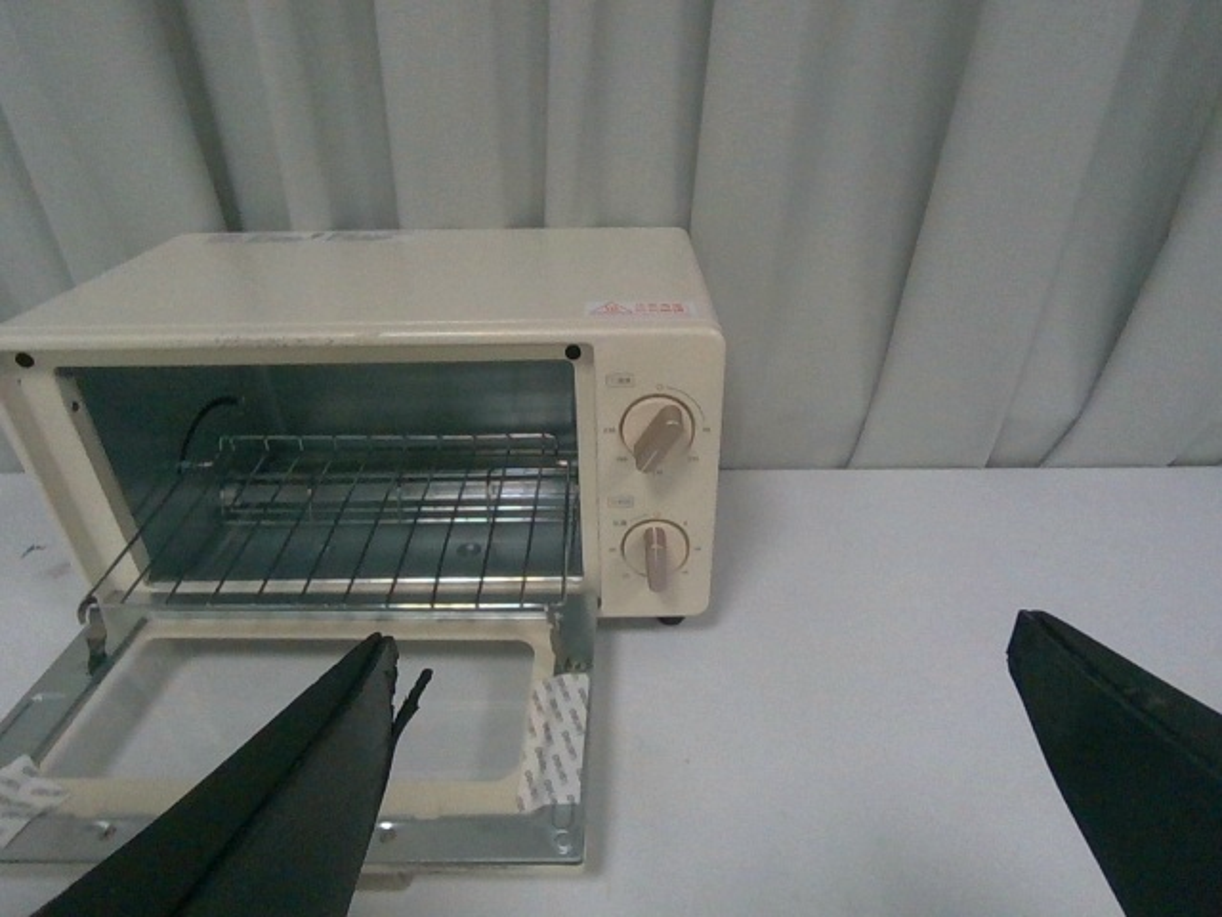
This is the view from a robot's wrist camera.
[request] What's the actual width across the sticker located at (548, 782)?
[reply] 2.7 centimeters
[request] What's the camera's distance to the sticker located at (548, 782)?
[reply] 34.5 centimeters
